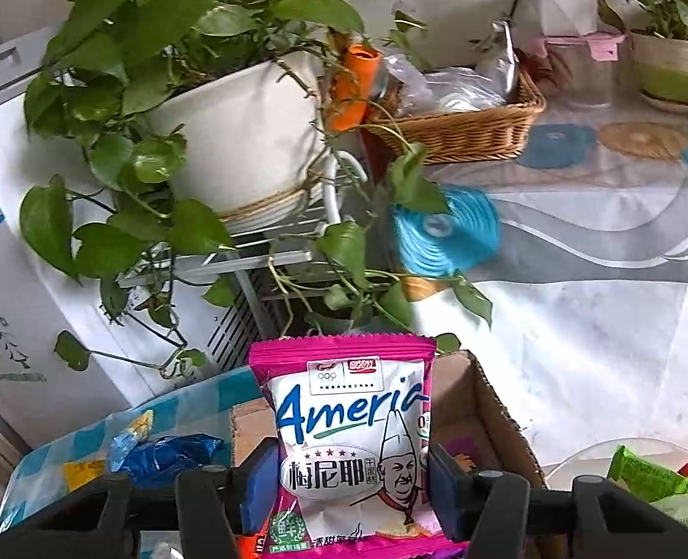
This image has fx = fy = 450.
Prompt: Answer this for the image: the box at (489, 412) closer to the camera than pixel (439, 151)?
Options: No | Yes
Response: Yes

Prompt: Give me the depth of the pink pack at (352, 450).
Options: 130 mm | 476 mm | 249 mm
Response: 130 mm

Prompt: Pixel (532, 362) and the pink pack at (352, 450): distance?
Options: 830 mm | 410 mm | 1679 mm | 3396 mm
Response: 410 mm

